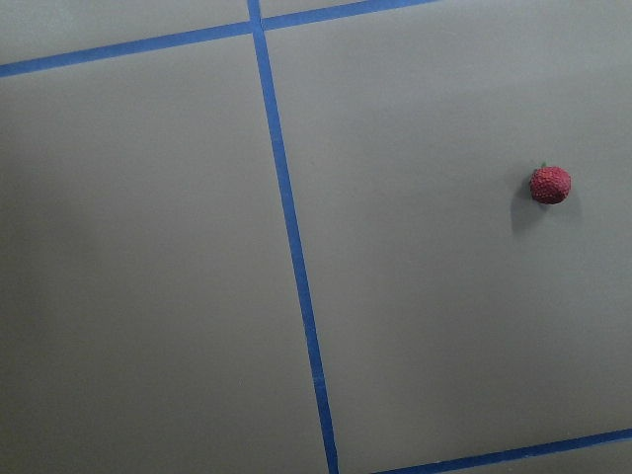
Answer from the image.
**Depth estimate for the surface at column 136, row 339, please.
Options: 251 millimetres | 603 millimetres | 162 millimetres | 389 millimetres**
389 millimetres

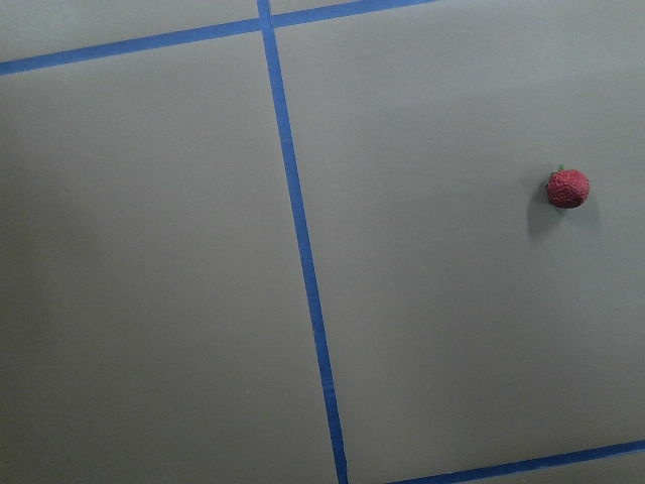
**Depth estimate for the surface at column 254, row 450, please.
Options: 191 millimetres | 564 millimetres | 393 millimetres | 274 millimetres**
393 millimetres

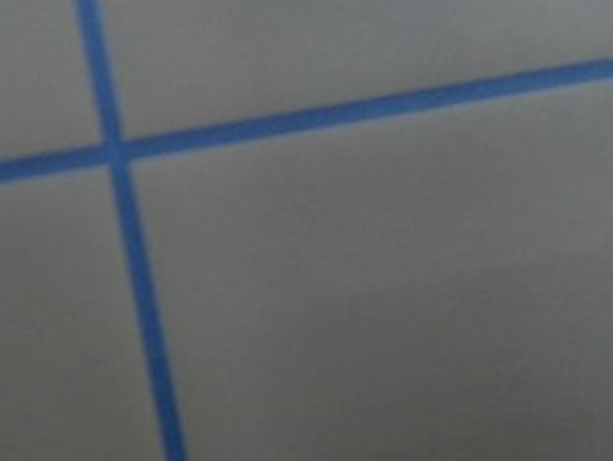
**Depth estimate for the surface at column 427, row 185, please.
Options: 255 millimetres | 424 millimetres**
424 millimetres

